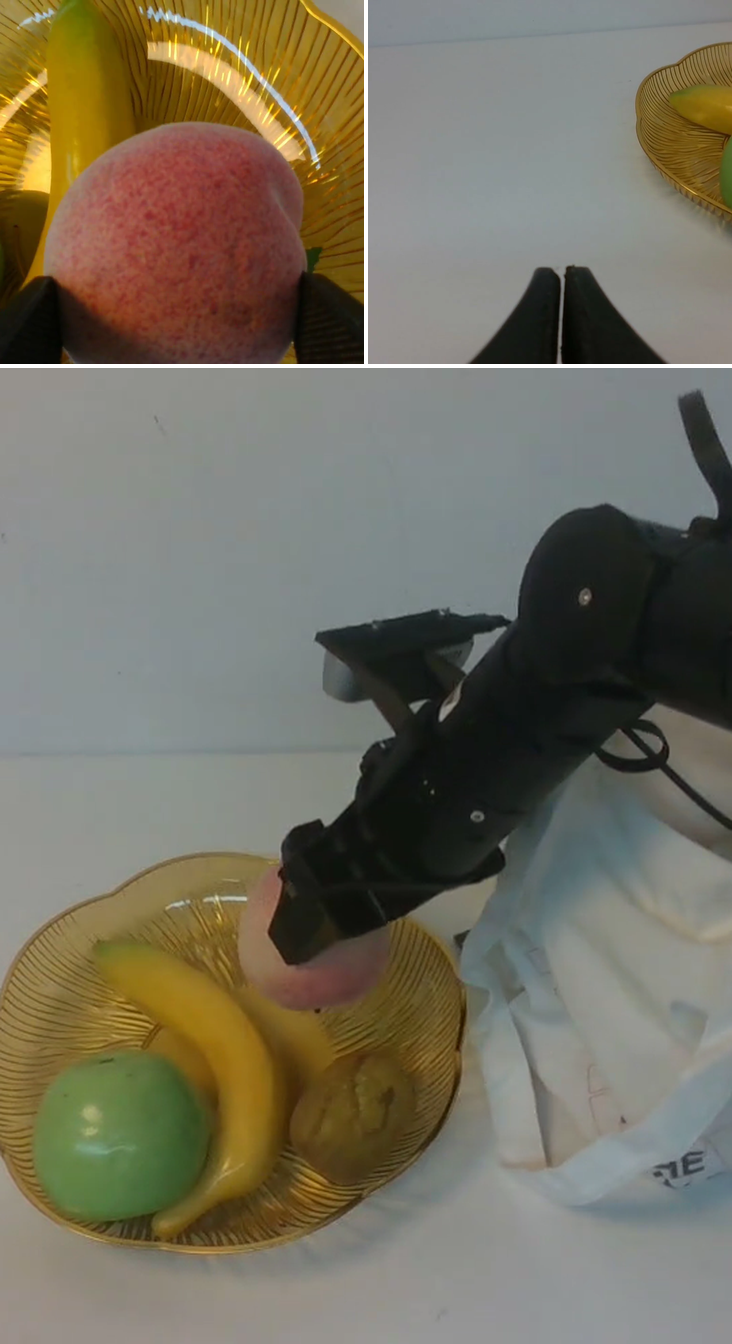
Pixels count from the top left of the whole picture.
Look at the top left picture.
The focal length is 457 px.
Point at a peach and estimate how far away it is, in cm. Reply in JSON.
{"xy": [178, 242], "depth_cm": 9.8}
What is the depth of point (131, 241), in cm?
9.8
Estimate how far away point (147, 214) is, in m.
0.099
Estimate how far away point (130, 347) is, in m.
0.097
